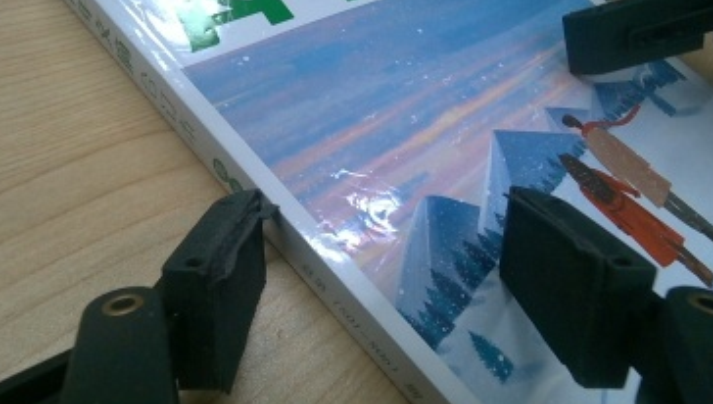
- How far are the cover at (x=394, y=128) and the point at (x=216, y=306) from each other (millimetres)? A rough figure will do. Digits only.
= 70
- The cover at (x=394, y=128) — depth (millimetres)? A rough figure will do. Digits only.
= 115
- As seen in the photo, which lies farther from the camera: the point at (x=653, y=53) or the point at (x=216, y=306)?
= point at (x=653, y=53)
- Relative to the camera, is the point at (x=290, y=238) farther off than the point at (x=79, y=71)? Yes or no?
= No
